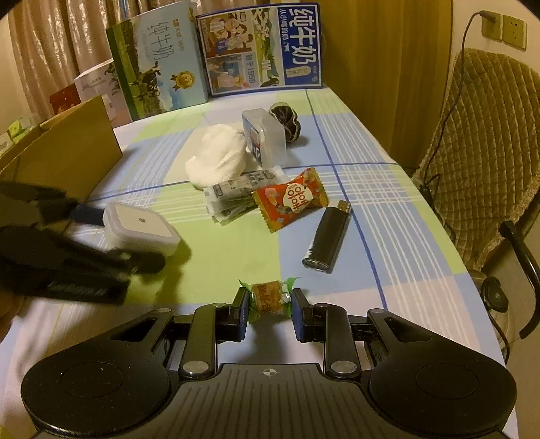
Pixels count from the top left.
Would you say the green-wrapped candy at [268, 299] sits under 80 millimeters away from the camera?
no
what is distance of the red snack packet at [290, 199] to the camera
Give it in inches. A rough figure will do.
9 inches
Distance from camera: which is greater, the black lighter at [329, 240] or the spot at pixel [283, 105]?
the spot at pixel [283, 105]
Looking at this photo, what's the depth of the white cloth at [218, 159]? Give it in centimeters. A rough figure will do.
28 centimeters
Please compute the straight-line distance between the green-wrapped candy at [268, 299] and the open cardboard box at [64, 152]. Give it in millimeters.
345 millimeters
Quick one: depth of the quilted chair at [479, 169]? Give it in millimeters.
473 millimeters
